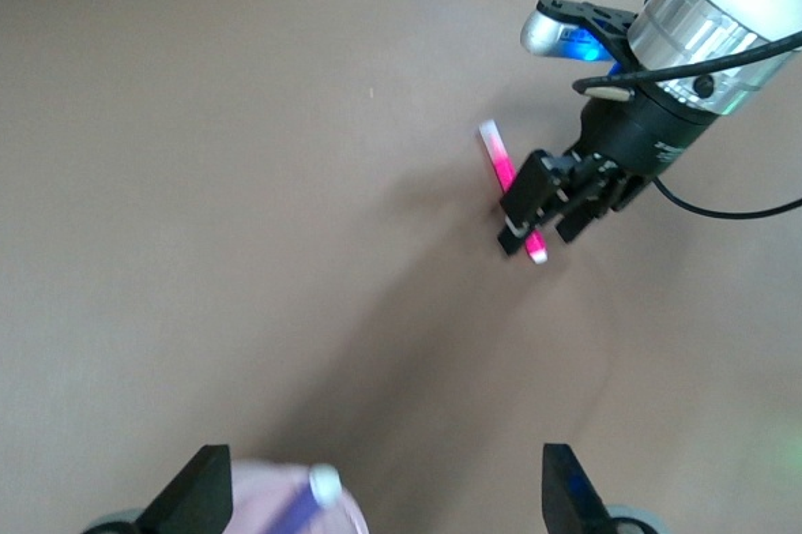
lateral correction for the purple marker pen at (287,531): Left
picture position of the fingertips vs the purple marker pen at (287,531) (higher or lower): Higher
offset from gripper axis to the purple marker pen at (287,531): 0.055 meters left / 0.081 meters down
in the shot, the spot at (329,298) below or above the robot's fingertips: Above
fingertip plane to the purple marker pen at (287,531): 0.087 meters
